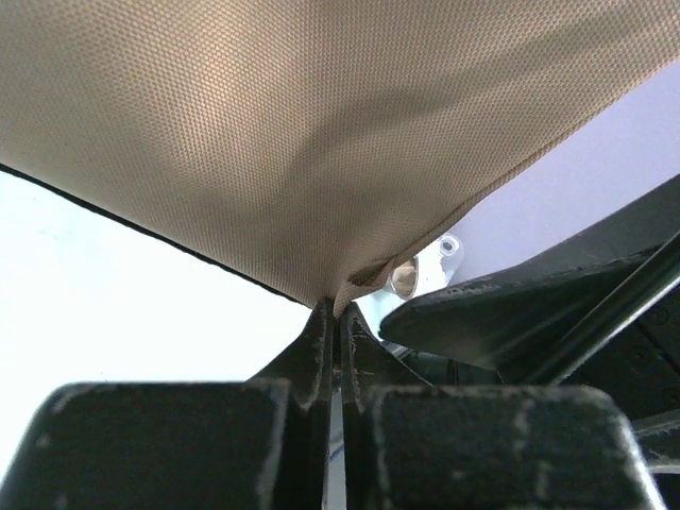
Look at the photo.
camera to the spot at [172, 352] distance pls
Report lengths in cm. Roughly 27.6 cm
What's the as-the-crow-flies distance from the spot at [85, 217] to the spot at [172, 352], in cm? Roughly 10.1 cm
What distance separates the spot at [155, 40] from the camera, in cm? Roughly 10.2 cm
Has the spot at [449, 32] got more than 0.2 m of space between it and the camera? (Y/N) N
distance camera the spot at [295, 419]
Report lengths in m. Roughly 0.043 m
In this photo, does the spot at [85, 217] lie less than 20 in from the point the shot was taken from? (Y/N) Y
